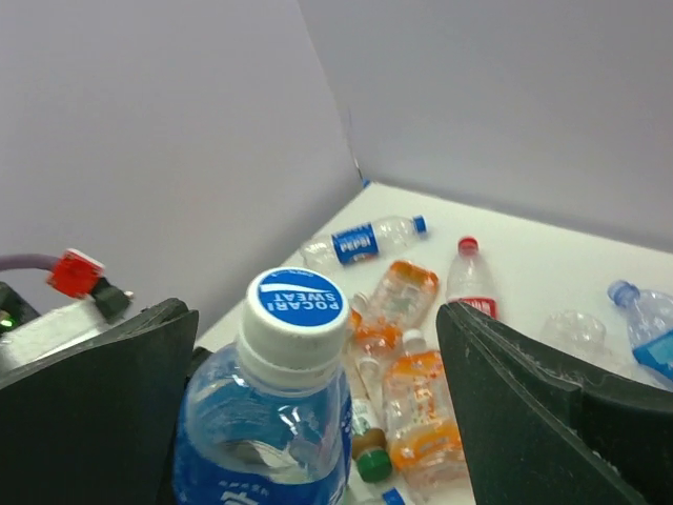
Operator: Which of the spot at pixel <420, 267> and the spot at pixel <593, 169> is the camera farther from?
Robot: The spot at pixel <420, 267>.
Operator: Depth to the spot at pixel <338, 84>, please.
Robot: Approx. 927 mm.
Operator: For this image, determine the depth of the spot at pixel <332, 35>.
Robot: Approx. 850 mm.
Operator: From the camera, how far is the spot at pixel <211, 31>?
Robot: Approx. 742 mm.
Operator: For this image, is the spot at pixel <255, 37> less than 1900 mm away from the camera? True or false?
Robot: True.
